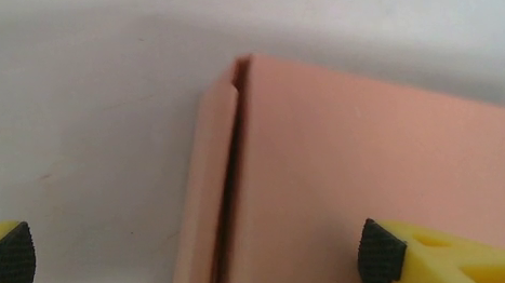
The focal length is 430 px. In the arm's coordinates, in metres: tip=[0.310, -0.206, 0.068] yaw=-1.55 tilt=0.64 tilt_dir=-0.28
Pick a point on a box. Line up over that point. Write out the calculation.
Box: pixel (308, 150)
Where the gripper would land: (164, 211)
Offset right in the picture ≈ 0.029 m
Offset up in the picture ≈ 0.020 m
Picture right, in the arm's axes = (cos(yaw), sin(yaw)) = (cos(-1.55), sin(-1.55)) = (0.021, -1.000)
Picture up, in the arm's axes = (-sin(yaw), cos(yaw)) = (1.000, 0.021)
Move = offset right × picture right + offset up × picture up = 0.029 × (0.021, -1.000) + 0.020 × (1.000, 0.021) = (0.021, -0.029) m
Target = tip + move = (0.310, -0.206) + (0.021, -0.029) = (0.331, -0.235) m
Length of the move = √(0.021² + (-0.029)²) = 0.036 m
Already lined up (within 0.02 m)? 0.036 ≥ 0.02, so no
